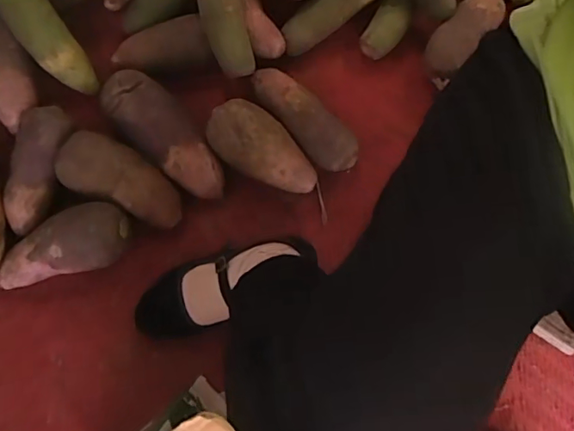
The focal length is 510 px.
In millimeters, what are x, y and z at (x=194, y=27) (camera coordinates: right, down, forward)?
(-125, -257, 683)

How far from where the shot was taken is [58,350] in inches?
26.38

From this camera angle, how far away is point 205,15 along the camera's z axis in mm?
628

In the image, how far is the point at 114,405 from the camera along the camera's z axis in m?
0.662

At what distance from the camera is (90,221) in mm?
614

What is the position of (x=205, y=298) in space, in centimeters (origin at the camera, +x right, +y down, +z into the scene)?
(-9.9, 10.1, 61.7)

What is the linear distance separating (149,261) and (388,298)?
42.5 centimetres

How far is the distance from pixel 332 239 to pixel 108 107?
34.6cm

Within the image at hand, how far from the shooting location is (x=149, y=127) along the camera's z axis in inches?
25.89

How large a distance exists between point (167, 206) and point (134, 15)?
27.7 cm

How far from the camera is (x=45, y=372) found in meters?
0.665

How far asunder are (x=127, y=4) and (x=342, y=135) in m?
0.352

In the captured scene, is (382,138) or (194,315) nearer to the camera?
(194,315)

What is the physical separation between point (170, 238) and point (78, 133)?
0.592ft

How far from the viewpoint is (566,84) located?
0.998ft

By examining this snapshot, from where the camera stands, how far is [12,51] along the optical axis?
0.668 meters

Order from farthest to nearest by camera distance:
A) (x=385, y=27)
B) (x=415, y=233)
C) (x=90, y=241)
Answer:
1. (x=385, y=27)
2. (x=90, y=241)
3. (x=415, y=233)

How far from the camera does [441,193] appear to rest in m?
0.381

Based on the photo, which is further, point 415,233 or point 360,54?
point 360,54

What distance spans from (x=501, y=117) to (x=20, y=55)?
0.615 m

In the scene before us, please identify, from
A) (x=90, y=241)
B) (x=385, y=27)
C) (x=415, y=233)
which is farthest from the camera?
(x=385, y=27)

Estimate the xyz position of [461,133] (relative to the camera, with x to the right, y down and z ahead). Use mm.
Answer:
(133, -62, 389)

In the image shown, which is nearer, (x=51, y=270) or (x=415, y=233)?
(x=415, y=233)
